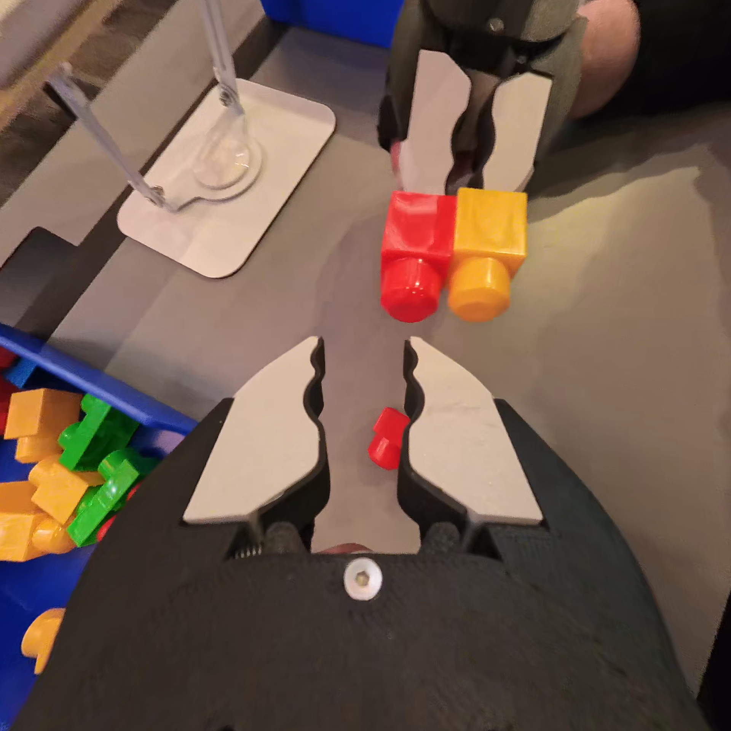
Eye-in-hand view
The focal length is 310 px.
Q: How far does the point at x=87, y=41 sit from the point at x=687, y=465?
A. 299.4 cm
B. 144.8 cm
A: A
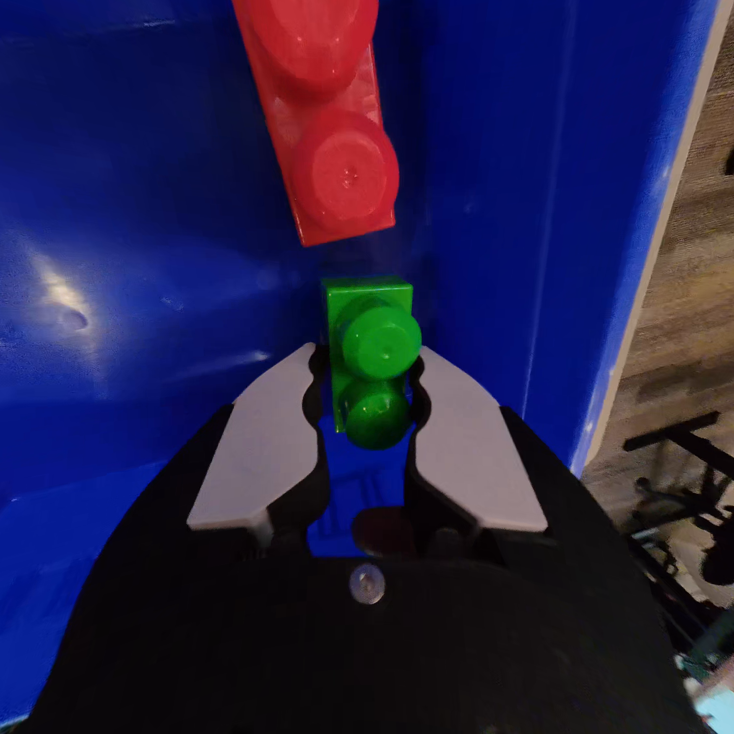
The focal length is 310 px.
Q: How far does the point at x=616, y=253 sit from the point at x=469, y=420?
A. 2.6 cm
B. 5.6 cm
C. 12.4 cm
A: B
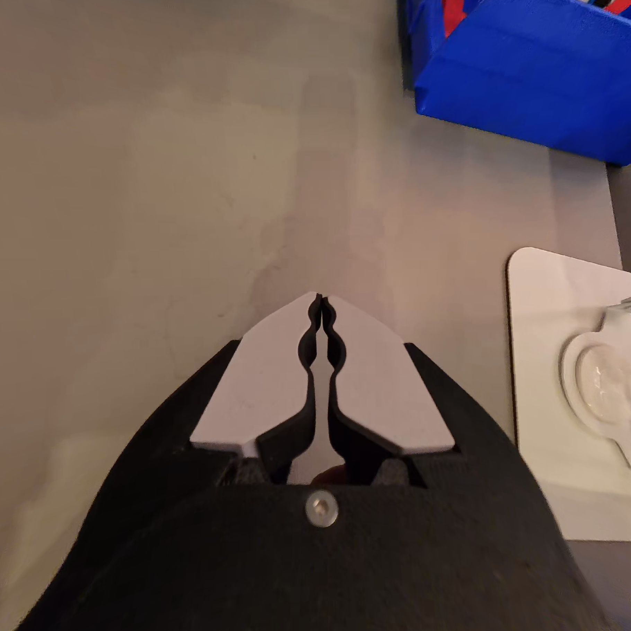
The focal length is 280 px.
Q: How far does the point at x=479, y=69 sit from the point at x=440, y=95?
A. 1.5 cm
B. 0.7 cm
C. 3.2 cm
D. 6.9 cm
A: C
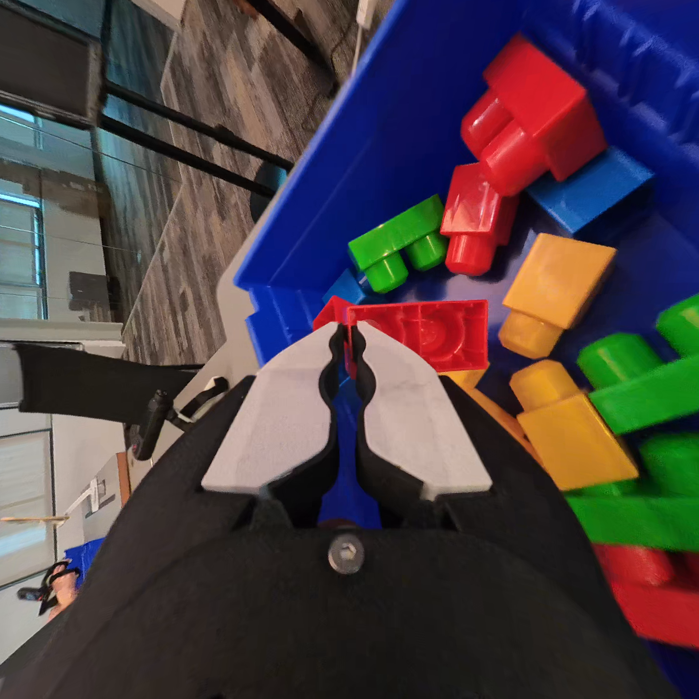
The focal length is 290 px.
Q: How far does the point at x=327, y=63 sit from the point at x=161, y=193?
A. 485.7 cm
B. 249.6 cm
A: B
